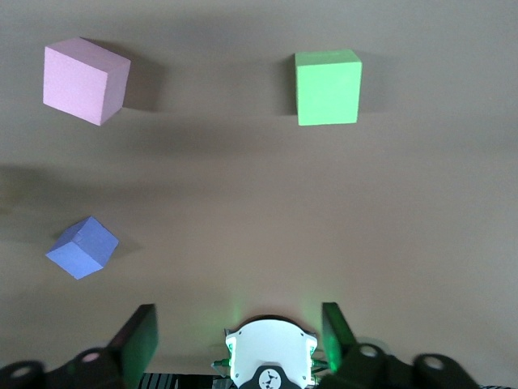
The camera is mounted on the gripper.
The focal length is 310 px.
How far apart are the fingertips and the green block at (328, 87)? 0.229 meters.
How far apart are the fingertips and the purple block at (82, 248)? 0.378 meters.
How far apart are the fingertips and the pink block at (86, 80)? 0.278 meters.
